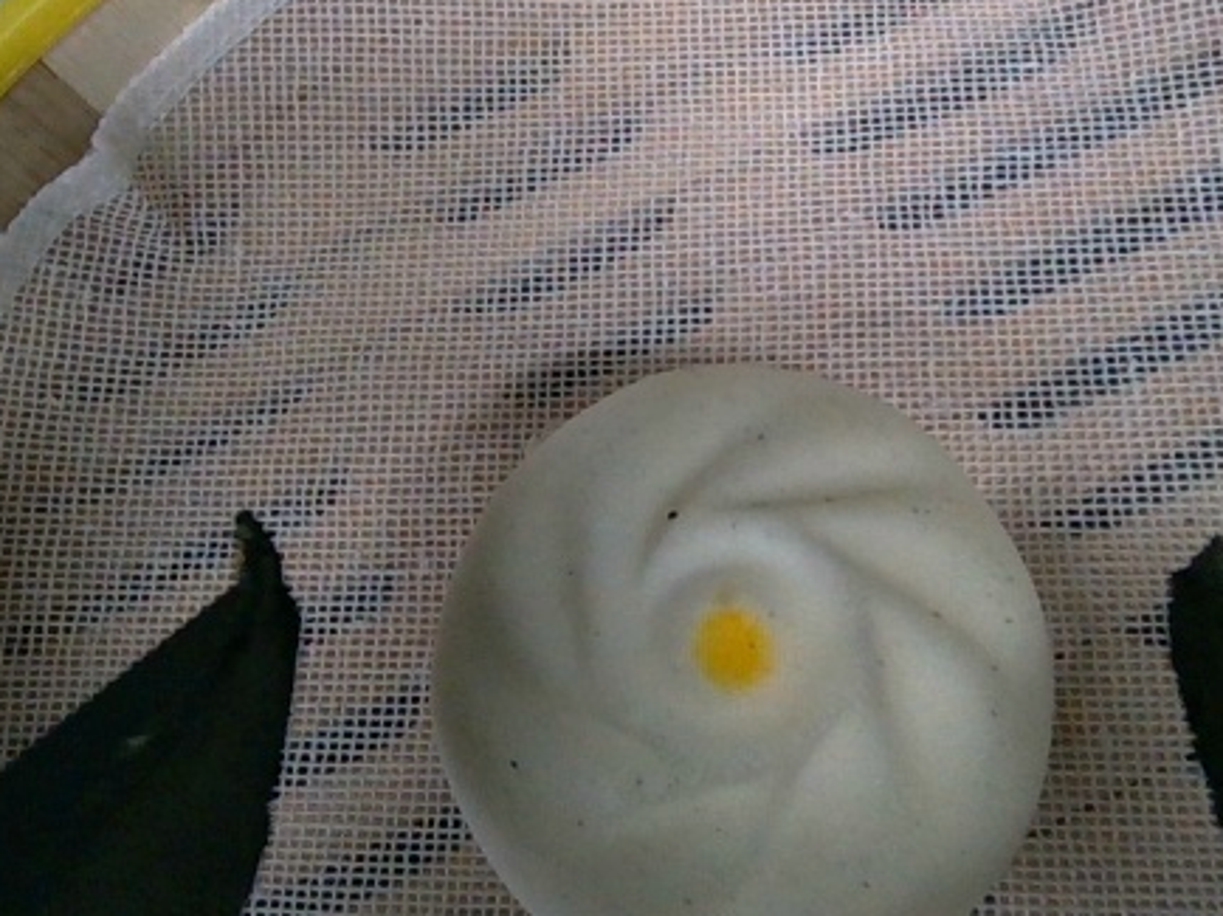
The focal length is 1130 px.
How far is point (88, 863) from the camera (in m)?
0.07
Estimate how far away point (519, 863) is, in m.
0.09
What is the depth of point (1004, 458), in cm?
12.4
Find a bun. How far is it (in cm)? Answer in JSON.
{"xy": [734, 694], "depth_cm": 8.6}
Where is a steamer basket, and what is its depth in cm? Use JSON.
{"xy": [35, 128], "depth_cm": 12.3}
